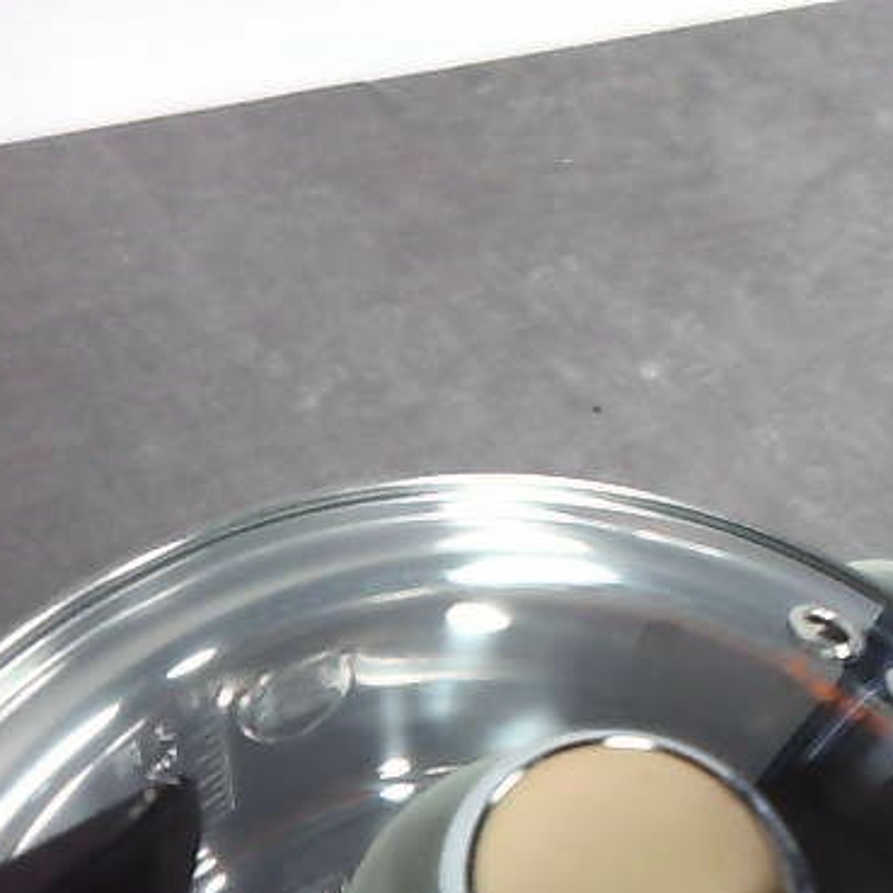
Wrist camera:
Where's the lid seen at column 308, row 659 relative to the claw, left or right? Reply in plain English.
=> To bring the tool in line with the lid seen at column 308, row 659, nudge it left.
Distance the end effector must still advance to draw even with the lid seen at column 308, row 659? Reply in plain English.
=> The approach depth from the fingertips to the lid seen at column 308, row 659 is about 93mm.
